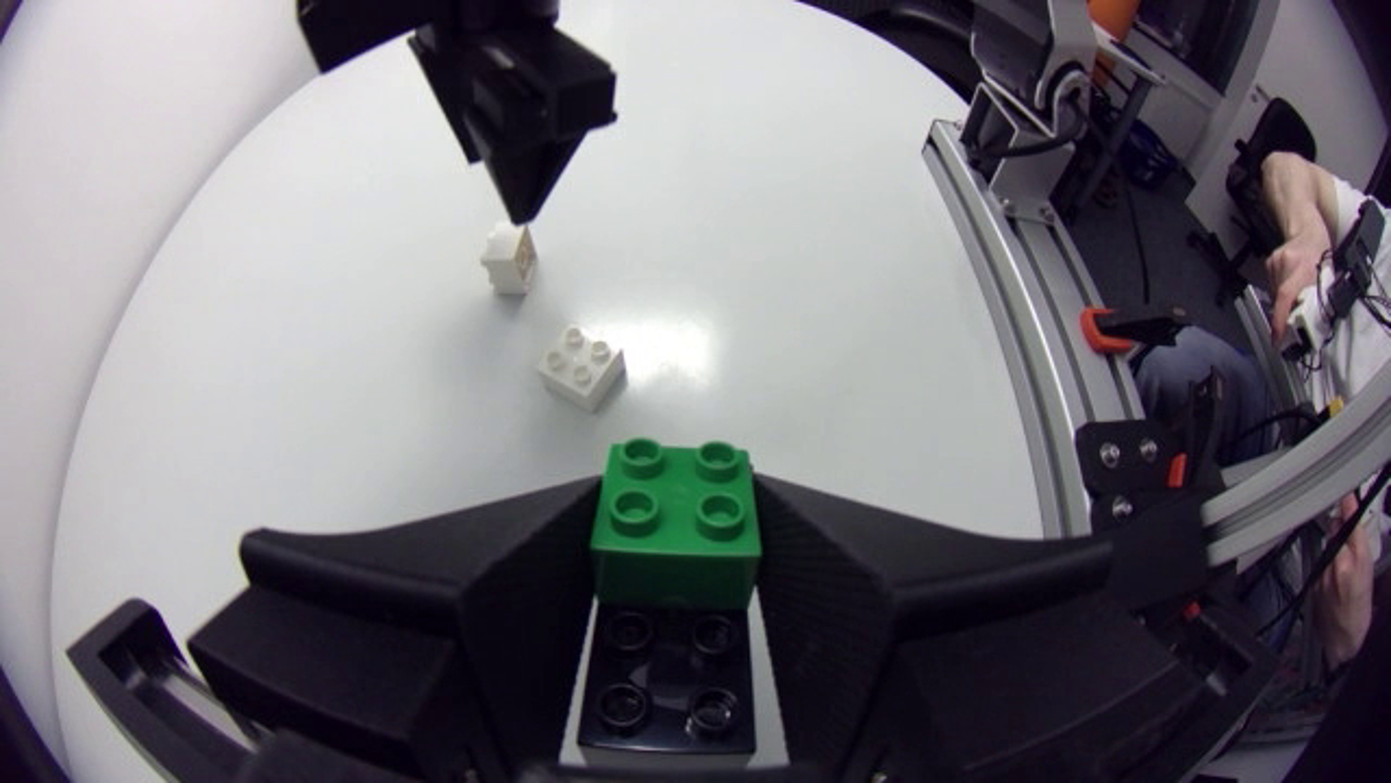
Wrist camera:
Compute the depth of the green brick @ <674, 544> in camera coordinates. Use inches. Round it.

Looks like 3 inches.

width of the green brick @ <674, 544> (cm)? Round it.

About 3 centimetres.

